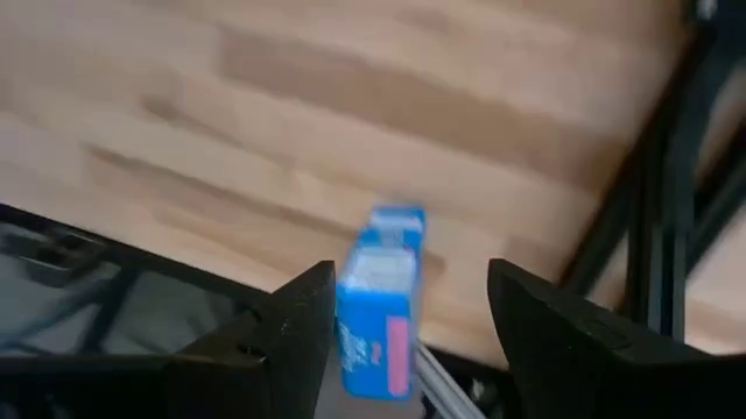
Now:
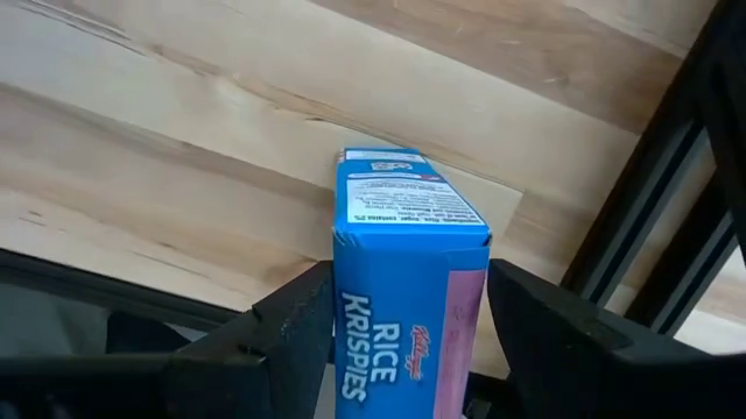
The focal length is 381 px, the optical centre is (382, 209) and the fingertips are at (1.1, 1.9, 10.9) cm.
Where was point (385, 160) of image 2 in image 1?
[390, 230]
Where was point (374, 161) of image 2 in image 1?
[383, 232]
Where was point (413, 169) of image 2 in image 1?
[402, 240]
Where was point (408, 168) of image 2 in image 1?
[400, 238]
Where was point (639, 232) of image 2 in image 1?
[603, 268]
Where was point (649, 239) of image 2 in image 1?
[612, 272]
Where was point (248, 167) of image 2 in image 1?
[315, 218]
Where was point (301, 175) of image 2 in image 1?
[347, 221]
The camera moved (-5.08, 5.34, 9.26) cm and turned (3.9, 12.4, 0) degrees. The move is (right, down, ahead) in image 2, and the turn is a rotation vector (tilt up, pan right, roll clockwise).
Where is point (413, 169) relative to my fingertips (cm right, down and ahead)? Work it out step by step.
Same point in image 1: (402, 240)
Lens distortion: small
Corrected for the turn = (402, 240) rotated by (-3.9, -12.4, 0) degrees = (319, 267)
Shift in y = 267 - 169 = 98 px
Pixels from centre = 267 - 209 = 58 px
Depth = (focal length · move down - pixels from centre · move ahead) / shift = (381 · 5.34 - 58 · 9.26) / 98 = (2034.54 - 537.08) / 98 = 1497.46 / 98 = 15.3 cm
Right of the camera = (x - centre x) · depth / focal length = (413 - 382) · 15.3 / 381 = 1.2 cm
Down from the camera = (y - centre y) · depth / focal length = (169 - 209) · 15.3 / 381 = -1.6 cm
Offset = (right, down, depth) - fingertips = (1.2, -1.6, 15.3) - (1.1, 1.9, 10.9) = (0.1, -3.5, 4.4) cm
Between the fingers? no
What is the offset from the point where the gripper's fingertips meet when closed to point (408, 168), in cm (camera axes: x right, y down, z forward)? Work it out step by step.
Same point in image 1: (400, 238)
Lens distortion: small
Corrected for the turn = (400, 238) rotated by (-3.9, -12.4, 0) degrees = (317, 265)
Shift in y = 265 - 168 = 97 px
Pixels from centre = 265 - 209 = 56 px
Depth = (focal length · move down - pixels from centre · move ahead) / shift = (381 · 5.34 - 56 · 9.26) / 97 = (2034.54 - 518.56) / 97 = 1515.98 / 97 = 15.6 cm
Right of the camera = (x - centre x) · depth / focal length = (408 - 382) · 15.6 / 381 = 1.1 cm
Down from the camera = (y - centre y) · depth / focal length = (168 - 209) · 15.6 / 381 = -1.7 cm
Offset = (right, down, depth) - fingertips = (1.1, -1.7, 15.6) - (1.1, 1.9, 10.9) = (0.0, -3.6, 4.7) cm
Between the fingers? no
